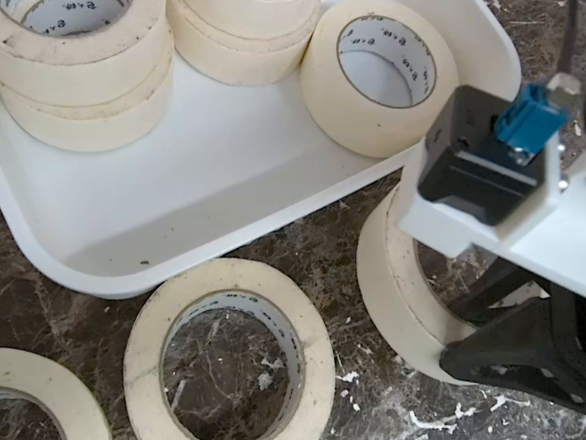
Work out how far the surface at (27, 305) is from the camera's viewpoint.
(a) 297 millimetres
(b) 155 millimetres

(a) 297 millimetres

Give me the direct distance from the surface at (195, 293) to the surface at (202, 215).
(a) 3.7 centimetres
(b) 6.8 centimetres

(b) 6.8 centimetres

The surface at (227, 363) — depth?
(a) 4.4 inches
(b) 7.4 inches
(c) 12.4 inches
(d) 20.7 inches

(c) 12.4 inches

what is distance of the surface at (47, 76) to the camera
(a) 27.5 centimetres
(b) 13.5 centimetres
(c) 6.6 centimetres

(a) 27.5 centimetres

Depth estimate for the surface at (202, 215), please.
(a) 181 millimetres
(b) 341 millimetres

(b) 341 millimetres

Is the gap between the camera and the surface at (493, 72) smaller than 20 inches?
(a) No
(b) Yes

(b) Yes

